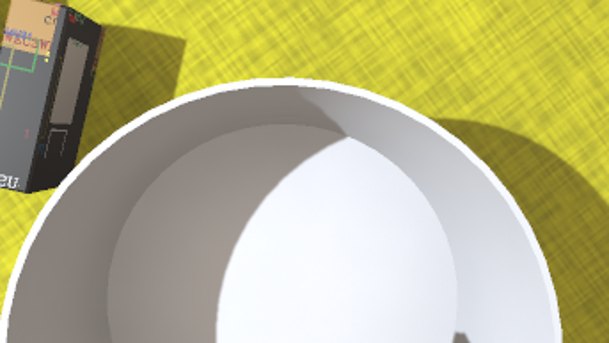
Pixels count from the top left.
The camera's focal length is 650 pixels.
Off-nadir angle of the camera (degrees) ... 4°
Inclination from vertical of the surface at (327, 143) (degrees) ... 90°
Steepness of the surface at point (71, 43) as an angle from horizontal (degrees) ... 89°
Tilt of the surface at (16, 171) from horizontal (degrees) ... 0°
